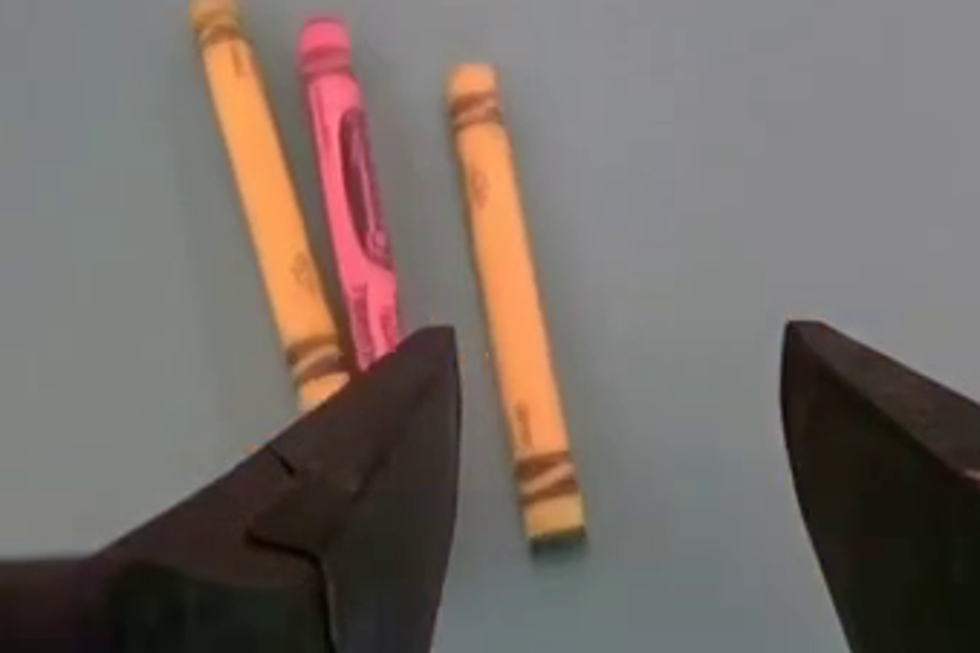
**Could you tell me how far to the left or right the yellow crayon at <481, 137> is from the fingers in inches? Count right as positive.**
-0.7

**What forward advance puts the fingertips level with the red crayon at <333, 91> in inches?**
2.2

**What two moves in the plane at right angles to the fingers would put the TCP in line with the red crayon at <333, 91> in inches? Positive means right and down.**
[-1.7, -0.9]

**How far ahead, along the approach direction, is the yellow crayon at <481, 137> from the gripper fingers in inches?**
2.1

